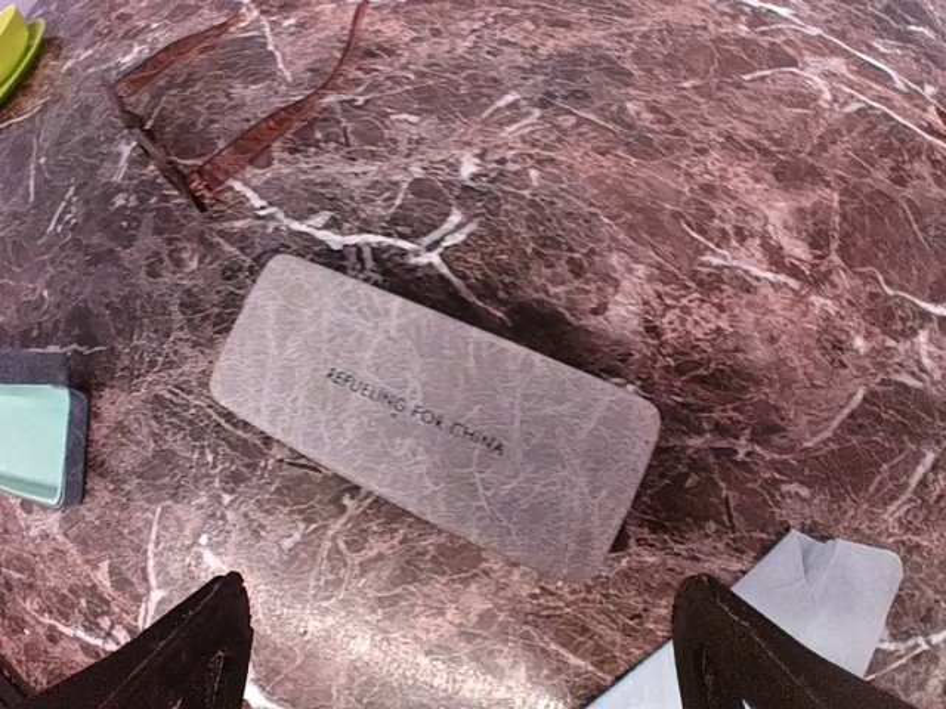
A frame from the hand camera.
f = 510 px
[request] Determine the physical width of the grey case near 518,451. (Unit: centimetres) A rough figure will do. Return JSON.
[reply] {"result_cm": 6}
